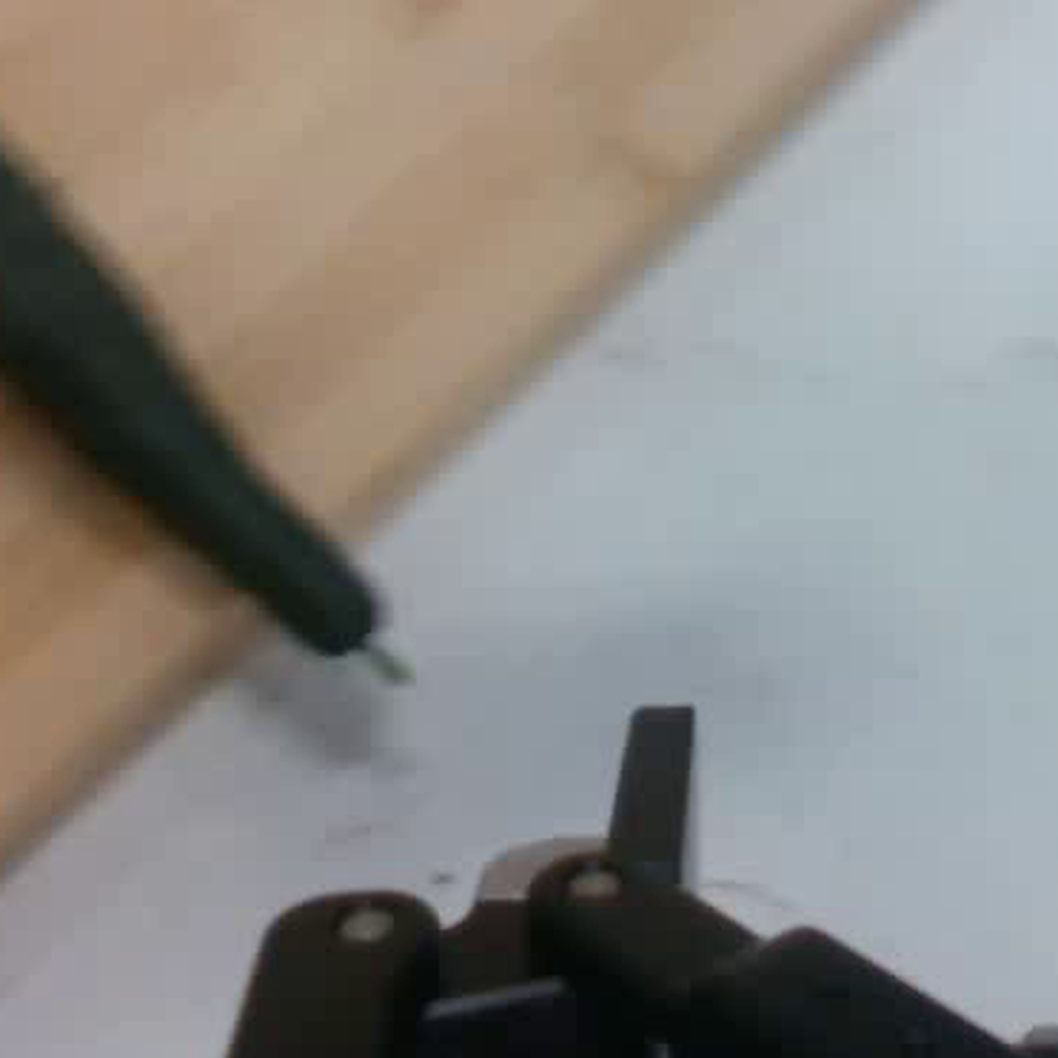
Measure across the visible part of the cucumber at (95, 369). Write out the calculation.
True size ≈ 3.2 cm
Edges: (36, 421), (147, 326)
Apparent size = √((147 - 36)² + (421 - 326)²) = 146 px
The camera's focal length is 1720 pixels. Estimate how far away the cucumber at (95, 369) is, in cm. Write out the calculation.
Distance from the camera = focal length × true size / apparent size = 1720 × 3.2 / 146 = 37.7 cm
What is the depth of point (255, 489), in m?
0.358
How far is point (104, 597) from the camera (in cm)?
36.5
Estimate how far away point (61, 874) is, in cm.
37.7
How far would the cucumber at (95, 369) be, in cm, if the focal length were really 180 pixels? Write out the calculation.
Distance from the camera = focal length × true size / apparent size = 180 × 3.2 / 146 = 3.9 cm
